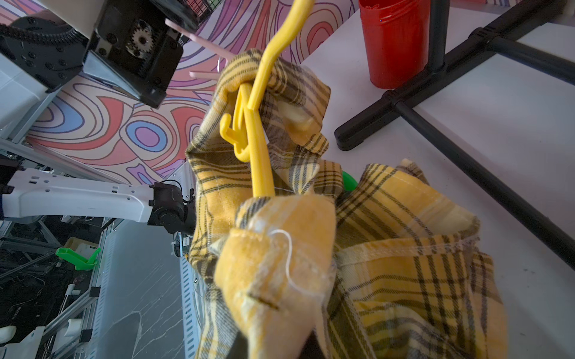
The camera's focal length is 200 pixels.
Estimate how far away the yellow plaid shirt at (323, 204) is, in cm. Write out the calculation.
Physical size: about 19.5 cm
Edges: (196, 204), (454, 204)
Size in pixels = 454 - 196 = 258 px
Depth = focal length * physical size / size in pixels = 200 * 19.5 / 258 = 15.1 cm
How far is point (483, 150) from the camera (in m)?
0.297
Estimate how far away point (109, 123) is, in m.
0.597
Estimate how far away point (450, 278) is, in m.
0.140
